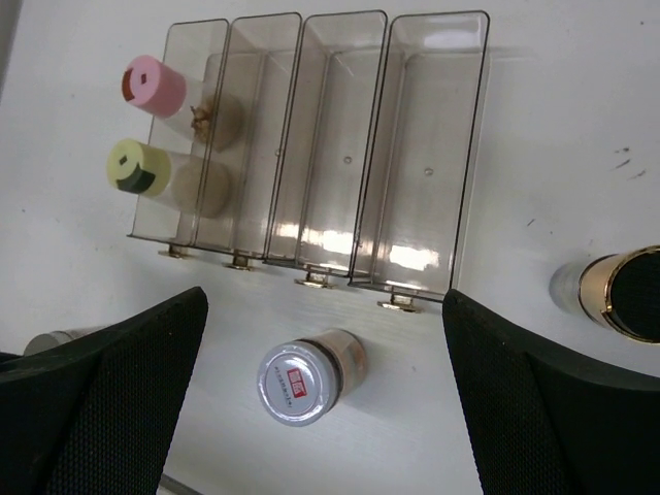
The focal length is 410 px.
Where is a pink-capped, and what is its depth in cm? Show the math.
Position in the image: (152, 87)
Endpoints: (125, 72), (184, 101)
Size in pixels = sqrt((184 - 125)^2 + (101 - 72)^2) = 66 px
Actual size ≈ 5.6 cm
Depth = focal length * actual size / size in pixels = 410 * 5.6 / 66 = 34.8 cm
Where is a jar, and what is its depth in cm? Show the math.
Position in the image: (305, 373)
Endpoints: (300, 339), (325, 413)
Size in pixels = sqrt((325 - 300)^2 + (413 - 339)^2) = 78 px
Actual size ≈ 5.6 cm
Depth = focal length * actual size / size in pixels = 410 * 5.6 / 78 = 29.4 cm
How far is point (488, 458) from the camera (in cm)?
10.2
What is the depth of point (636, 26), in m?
0.319
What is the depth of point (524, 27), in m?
0.349
